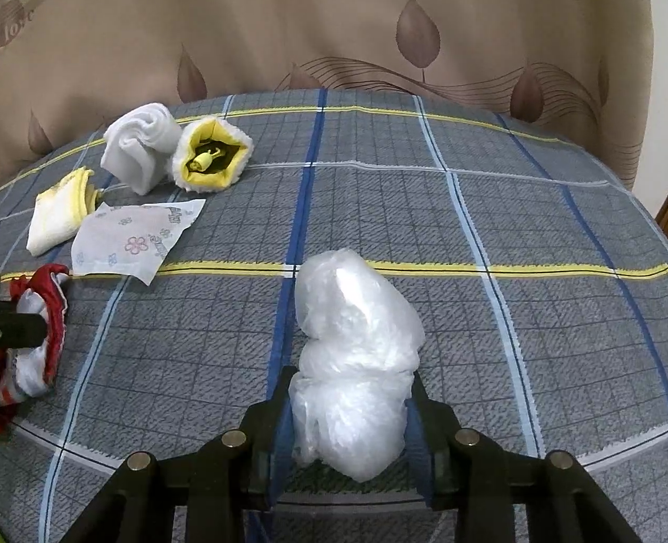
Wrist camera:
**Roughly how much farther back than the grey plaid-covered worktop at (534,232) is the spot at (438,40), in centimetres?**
10.5cm

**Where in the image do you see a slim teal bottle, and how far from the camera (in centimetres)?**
not found

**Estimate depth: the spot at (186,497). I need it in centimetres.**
6.0cm

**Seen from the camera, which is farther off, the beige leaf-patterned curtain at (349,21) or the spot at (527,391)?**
the beige leaf-patterned curtain at (349,21)

